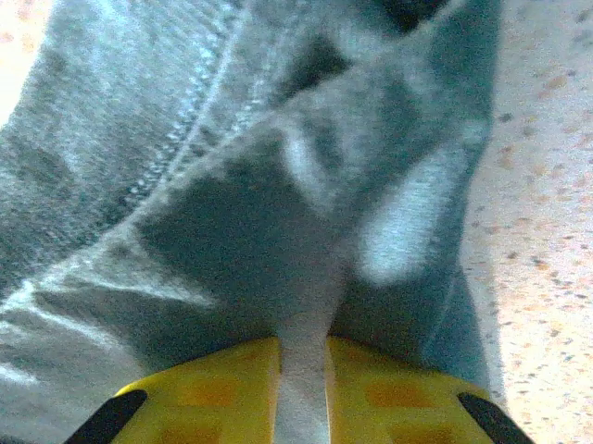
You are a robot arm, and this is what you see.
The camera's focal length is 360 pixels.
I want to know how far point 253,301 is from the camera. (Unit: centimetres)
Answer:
8.9 centimetres
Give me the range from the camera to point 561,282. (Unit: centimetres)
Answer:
9.6 centimetres
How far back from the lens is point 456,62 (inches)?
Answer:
2.5 inches
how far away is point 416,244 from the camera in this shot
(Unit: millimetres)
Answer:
81 millimetres
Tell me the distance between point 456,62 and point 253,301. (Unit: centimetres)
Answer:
6.7 centimetres
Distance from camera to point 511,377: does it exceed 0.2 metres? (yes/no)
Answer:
no
